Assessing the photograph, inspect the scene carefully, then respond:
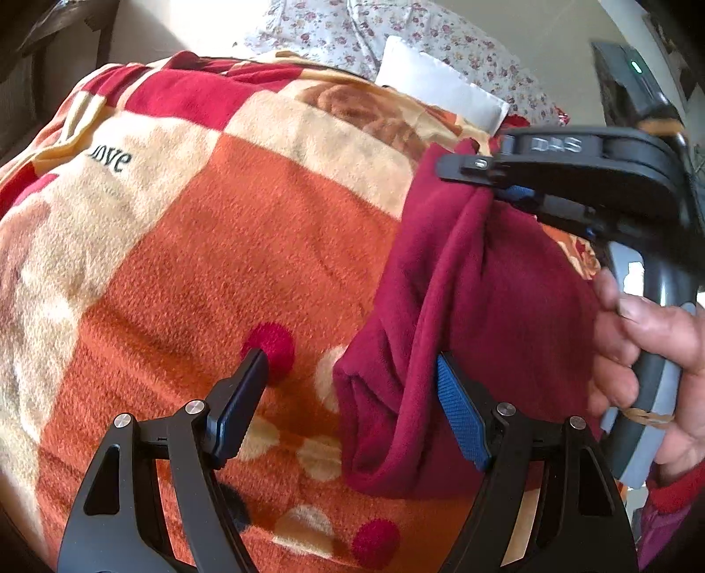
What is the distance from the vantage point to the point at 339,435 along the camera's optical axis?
12.0 centimetres

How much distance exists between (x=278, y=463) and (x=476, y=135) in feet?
1.801

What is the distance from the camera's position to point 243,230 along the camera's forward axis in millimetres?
146

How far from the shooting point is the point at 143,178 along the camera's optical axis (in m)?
0.124

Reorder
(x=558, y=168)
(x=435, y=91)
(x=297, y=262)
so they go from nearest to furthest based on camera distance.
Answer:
1. (x=558, y=168)
2. (x=297, y=262)
3. (x=435, y=91)

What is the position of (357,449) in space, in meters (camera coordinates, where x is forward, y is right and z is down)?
(0.113, 0.004, 0.076)

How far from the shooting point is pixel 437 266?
4.87 inches

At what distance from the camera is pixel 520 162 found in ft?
0.293

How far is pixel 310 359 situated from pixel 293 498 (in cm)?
7.2

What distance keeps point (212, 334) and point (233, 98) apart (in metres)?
0.171

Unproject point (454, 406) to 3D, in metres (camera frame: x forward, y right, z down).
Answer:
(0.088, 0.039, 0.043)

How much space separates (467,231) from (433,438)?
101 mm

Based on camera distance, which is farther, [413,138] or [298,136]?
[413,138]

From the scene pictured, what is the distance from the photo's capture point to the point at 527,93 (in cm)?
58.5

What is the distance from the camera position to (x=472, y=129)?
411mm

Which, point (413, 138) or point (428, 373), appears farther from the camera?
point (413, 138)

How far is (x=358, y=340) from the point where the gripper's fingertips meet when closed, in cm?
1.1

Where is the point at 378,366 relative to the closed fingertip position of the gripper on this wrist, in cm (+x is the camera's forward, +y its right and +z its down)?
(-0.6, 1.4, 0.2)

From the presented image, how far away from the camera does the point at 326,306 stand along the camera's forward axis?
151mm

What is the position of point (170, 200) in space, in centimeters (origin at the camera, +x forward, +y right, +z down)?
(12.9, -10.5, -5.2)

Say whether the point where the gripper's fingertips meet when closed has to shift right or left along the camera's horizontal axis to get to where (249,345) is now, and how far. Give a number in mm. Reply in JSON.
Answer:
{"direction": "left", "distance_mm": 47}

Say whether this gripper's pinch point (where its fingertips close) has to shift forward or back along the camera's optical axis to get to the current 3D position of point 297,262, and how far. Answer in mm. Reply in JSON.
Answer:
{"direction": "forward", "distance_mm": 23}

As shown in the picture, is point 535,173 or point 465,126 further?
point 465,126

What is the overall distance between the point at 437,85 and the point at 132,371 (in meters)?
0.770

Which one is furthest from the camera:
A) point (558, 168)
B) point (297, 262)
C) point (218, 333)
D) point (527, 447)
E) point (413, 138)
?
point (413, 138)

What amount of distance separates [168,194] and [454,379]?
0.177 m

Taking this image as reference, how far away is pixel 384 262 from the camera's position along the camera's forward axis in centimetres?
17.2
